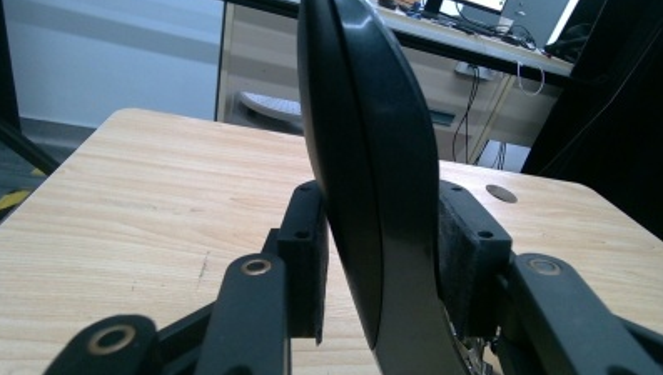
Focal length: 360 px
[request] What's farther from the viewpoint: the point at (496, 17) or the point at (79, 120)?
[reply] The point at (496, 17)
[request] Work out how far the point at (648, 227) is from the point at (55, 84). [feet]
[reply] 7.0 ft
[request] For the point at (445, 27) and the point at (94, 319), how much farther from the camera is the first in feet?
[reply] 3.8 ft
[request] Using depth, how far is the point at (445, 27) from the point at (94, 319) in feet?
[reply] 4.8 ft
